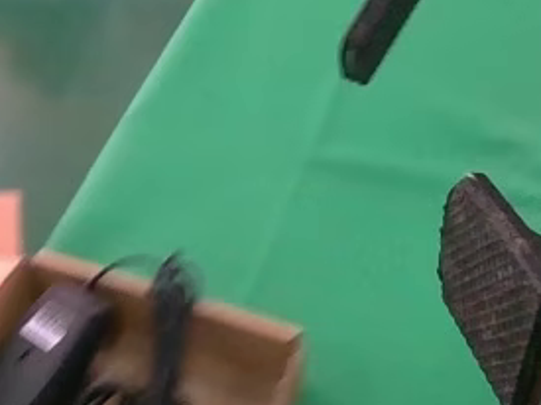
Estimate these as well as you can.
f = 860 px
What's the depth of the black mouse @ (36,358) in this frame?
=> Roughly 48.6 centimeters.
Find the distance between the spot at (323,270) and the camera.
=> The camera is 56.4 centimeters from the spot at (323,270).
what's the real distance the spot at (12,327) to the black mouse @ (36,358)
=> The distance is about 3.4 centimeters.
At what distance from the camera does the spot at (390,85) appear?
=> The depth is 68.0 centimeters.
